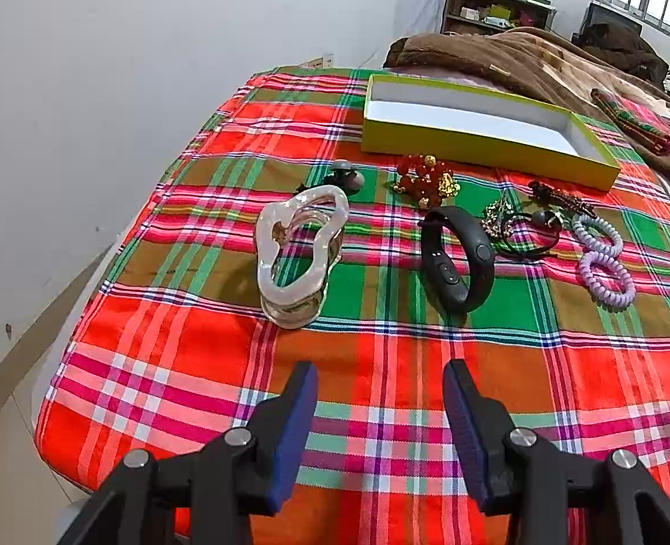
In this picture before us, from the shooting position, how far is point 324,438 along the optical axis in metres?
0.152

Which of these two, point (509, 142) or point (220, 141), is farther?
point (220, 141)

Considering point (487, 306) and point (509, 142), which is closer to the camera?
point (487, 306)

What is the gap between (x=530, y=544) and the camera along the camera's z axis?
4.0cm

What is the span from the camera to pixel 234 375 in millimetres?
174

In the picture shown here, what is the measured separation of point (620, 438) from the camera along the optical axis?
0.133 metres

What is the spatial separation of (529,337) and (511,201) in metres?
0.136

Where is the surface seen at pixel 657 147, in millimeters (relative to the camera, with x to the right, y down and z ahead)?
(679, -280, 489)

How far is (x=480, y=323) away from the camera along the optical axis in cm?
19.2

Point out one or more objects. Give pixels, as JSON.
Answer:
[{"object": "black wristband", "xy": [456, 259]}]

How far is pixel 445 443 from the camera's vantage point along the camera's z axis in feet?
0.483

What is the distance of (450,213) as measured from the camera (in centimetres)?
18.3

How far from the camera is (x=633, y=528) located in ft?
0.115

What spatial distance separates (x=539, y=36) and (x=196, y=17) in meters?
1.598

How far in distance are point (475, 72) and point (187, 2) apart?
754 mm

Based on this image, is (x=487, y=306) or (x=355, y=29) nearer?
(x=487, y=306)

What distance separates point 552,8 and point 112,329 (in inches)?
97.29

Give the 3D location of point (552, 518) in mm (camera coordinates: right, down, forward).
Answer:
(38, 46, 44)
